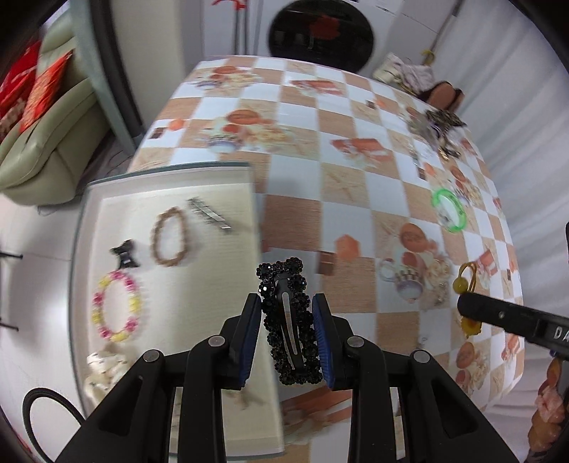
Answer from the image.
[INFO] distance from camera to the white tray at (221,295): 20 cm
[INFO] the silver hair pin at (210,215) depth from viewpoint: 22 cm
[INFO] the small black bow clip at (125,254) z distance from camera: 19 cm
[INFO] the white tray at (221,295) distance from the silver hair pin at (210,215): 9 cm
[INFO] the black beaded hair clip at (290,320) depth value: 12 cm
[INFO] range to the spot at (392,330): 22 cm
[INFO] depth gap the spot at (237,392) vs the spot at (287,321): 5 cm
